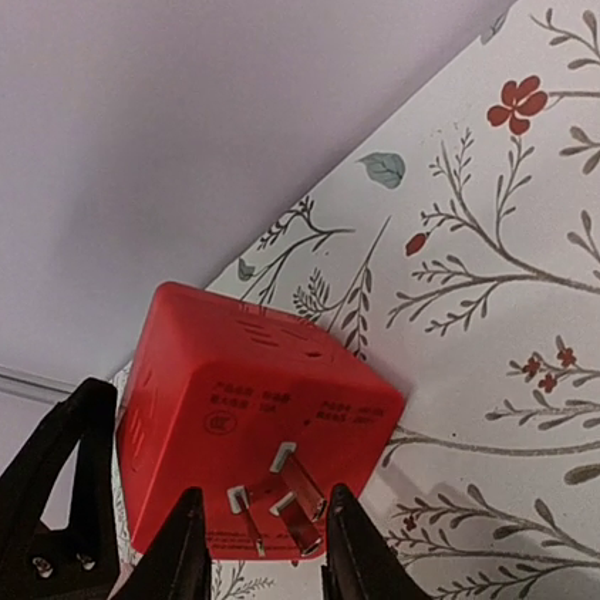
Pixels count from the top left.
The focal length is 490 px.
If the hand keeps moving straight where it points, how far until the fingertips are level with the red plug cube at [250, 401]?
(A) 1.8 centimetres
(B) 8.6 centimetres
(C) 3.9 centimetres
A
